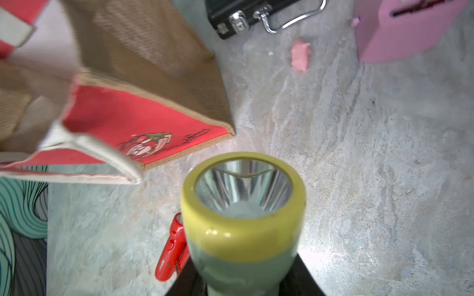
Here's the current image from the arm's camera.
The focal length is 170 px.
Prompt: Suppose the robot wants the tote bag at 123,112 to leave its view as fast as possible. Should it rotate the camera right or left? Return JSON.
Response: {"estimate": "right"}

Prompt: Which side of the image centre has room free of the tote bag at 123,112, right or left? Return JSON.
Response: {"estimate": "right"}

